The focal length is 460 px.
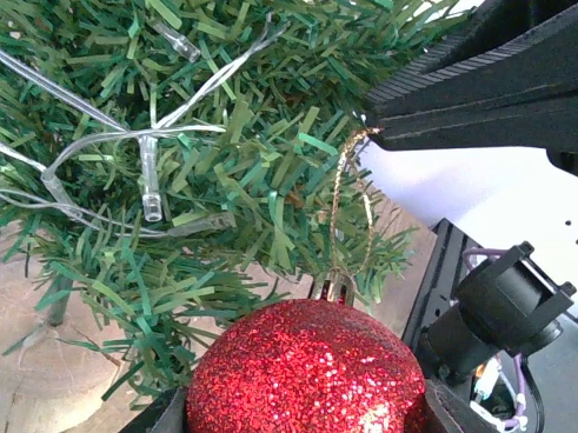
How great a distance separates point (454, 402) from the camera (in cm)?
7.6

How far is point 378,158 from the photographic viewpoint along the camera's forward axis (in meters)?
0.741

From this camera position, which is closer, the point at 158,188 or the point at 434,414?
the point at 434,414

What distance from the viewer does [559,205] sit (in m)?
0.681

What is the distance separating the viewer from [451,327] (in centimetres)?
44.5

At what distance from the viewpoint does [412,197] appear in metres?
0.749

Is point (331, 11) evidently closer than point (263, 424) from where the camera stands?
No

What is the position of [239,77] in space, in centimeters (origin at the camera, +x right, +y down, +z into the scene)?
(-1.7, -4.7, 16.1)

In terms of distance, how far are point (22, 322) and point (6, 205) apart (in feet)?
0.376

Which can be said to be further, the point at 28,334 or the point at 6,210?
the point at 28,334

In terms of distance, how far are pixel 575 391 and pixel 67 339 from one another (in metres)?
0.603

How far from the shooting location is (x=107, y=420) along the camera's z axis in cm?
28.6

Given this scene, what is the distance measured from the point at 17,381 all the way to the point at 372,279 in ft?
0.632

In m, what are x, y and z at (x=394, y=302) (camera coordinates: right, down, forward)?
(0.122, 0.099, 0.521)

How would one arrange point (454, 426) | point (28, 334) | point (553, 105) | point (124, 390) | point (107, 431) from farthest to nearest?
1. point (124, 390)
2. point (107, 431)
3. point (28, 334)
4. point (553, 105)
5. point (454, 426)

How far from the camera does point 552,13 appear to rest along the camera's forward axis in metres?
0.130

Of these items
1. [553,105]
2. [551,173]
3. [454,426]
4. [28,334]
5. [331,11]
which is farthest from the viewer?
[551,173]

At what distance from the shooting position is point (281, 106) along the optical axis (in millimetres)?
173

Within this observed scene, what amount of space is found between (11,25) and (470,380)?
0.491 metres

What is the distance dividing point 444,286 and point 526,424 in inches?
7.46

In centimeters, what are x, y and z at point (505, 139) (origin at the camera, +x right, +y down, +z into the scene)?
(5.1, -1.8, 10.7)

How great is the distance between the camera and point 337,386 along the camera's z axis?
0.073 m

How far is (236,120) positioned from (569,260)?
0.739 meters
